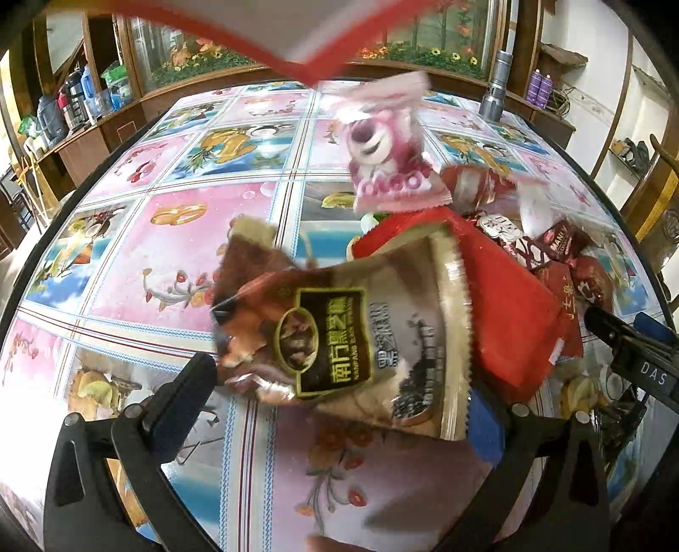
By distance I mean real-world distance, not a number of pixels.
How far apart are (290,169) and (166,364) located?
176 mm

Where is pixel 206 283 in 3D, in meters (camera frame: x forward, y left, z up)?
(0.140, 0.069, -0.003)

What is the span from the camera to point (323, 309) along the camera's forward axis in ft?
0.284

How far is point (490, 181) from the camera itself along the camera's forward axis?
0.160 meters

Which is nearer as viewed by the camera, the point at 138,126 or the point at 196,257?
the point at 196,257

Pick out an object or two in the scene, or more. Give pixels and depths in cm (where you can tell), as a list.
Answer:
- pink bear-printed packet [391, 153]
- brown sesame snack packet [340, 336]: 8.4 cm
- red packet [505, 306]: 9.0 cm

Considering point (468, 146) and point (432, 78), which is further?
point (432, 78)

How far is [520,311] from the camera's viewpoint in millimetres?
88

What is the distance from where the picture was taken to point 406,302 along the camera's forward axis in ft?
0.293

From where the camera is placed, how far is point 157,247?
15.9 cm

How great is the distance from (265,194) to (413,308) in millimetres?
146

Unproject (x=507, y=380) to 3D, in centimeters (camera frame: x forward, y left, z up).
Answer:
(8.0, -7.2, -4.1)

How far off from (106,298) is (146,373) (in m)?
0.072

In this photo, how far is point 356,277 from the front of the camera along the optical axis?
3.63 inches

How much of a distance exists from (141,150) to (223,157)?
184 millimetres

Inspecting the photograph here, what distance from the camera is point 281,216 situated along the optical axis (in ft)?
0.564

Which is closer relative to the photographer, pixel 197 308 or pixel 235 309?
pixel 235 309

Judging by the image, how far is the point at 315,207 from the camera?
0.580 feet
